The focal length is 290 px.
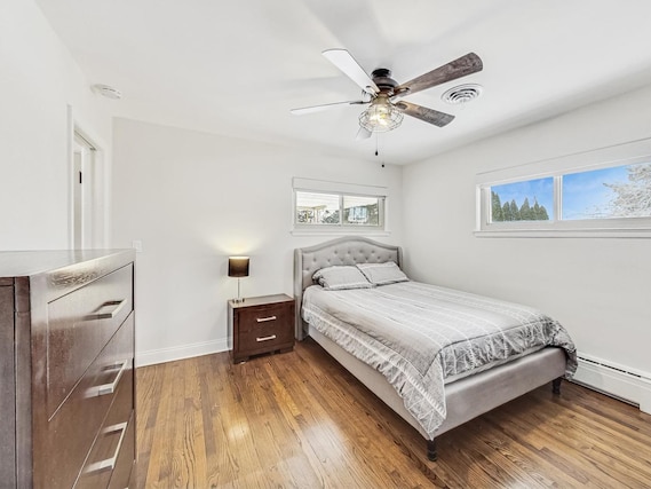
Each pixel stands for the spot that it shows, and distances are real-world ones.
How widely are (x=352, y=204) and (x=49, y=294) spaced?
12.5 feet

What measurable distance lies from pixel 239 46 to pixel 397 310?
7.11 ft

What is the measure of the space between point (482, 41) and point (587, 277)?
6.92 feet

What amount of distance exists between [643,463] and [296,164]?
3.78 meters

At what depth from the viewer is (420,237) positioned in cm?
414

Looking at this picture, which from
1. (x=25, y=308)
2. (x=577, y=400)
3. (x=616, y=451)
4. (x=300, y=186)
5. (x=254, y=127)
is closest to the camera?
(x=25, y=308)

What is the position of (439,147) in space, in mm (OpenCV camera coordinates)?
(1431, -1209, 3515)

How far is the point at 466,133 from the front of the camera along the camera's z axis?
3026 mm

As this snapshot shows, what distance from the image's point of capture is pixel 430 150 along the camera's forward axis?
3659 mm

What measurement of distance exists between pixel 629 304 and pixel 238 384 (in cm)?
325

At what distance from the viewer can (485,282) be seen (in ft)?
10.5

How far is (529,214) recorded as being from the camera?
2904 millimetres

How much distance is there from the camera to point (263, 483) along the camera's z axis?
155cm

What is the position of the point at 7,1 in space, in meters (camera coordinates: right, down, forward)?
(-1.31, -1.01, 1.26)

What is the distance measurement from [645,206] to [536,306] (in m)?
1.17

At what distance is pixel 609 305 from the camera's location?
2.25 meters

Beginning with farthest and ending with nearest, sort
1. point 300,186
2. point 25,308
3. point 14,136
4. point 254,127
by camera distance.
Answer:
1. point 300,186
2. point 254,127
3. point 14,136
4. point 25,308

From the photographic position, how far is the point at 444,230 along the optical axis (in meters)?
3.75

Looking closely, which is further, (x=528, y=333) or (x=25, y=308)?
(x=528, y=333)

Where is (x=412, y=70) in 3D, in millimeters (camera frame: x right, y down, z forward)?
(591, -1172, 1914)

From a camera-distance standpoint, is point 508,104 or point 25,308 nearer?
point 25,308

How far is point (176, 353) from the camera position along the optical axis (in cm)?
304

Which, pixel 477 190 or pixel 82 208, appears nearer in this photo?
pixel 82 208
